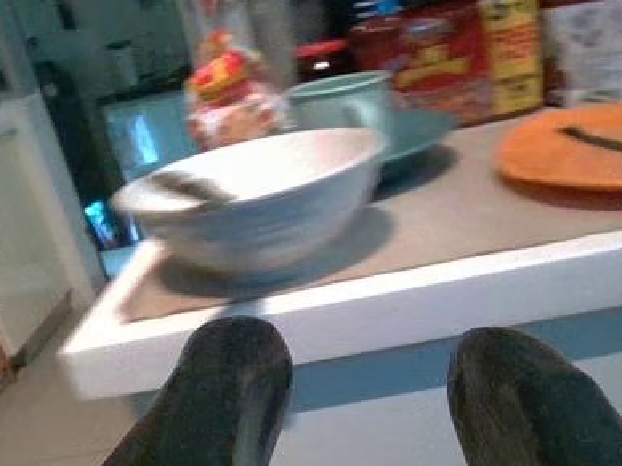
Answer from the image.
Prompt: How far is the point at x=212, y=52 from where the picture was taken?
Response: 25 inches

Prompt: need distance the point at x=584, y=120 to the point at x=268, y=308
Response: 13 inches

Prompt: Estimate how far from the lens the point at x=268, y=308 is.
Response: 14 inches

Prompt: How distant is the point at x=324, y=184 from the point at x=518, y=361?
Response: 10 inches

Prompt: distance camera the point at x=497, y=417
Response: 3 inches

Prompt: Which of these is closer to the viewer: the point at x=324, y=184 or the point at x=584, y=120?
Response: the point at x=324, y=184

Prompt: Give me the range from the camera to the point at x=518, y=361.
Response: 3 inches

